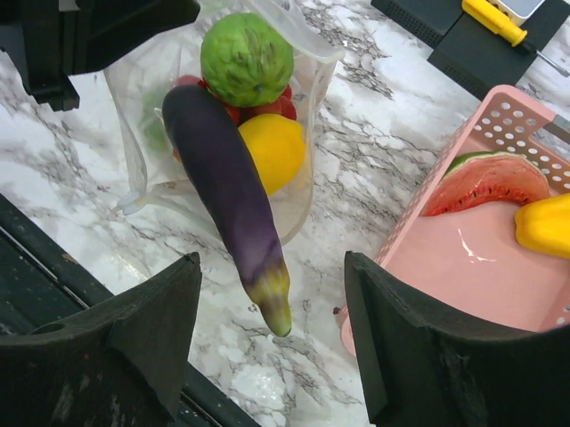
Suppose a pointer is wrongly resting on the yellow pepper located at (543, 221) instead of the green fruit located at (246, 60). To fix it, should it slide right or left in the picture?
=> Left.
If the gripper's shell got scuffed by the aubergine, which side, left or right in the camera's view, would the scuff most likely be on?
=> Left.
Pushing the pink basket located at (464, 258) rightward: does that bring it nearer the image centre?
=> No.
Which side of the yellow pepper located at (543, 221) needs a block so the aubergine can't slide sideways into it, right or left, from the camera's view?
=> Left.
